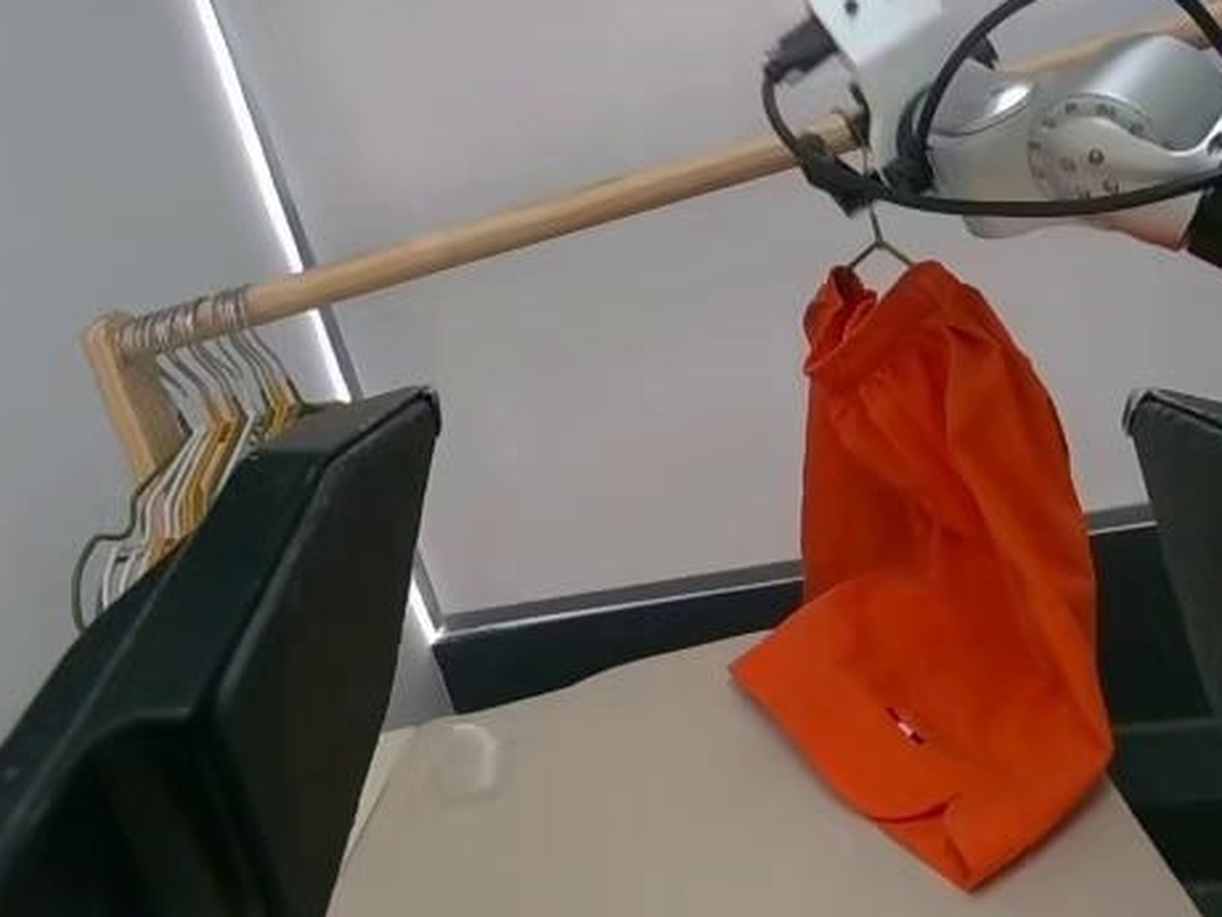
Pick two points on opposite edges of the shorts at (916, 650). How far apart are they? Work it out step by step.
Real size ≈ 28.2 cm
Endpoints: (880, 294), (939, 874)
Size in the image = √((939 − 880)² + (874 − 294)²) = 583 px
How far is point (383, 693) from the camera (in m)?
0.086
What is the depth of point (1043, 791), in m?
0.461
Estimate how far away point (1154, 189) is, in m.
0.345
